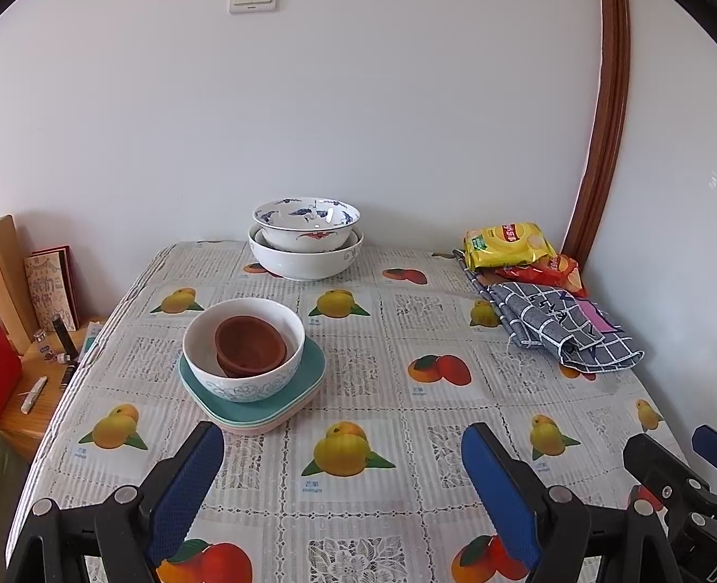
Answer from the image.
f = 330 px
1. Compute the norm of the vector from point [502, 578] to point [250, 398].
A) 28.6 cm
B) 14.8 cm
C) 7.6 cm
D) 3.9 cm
A) 28.6 cm
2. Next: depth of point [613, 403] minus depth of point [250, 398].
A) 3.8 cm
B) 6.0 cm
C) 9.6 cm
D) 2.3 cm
C) 9.6 cm
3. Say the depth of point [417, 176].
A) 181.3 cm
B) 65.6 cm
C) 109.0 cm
B) 65.6 cm
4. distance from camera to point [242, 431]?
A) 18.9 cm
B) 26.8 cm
B) 26.8 cm
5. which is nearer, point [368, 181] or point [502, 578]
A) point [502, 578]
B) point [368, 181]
A) point [502, 578]
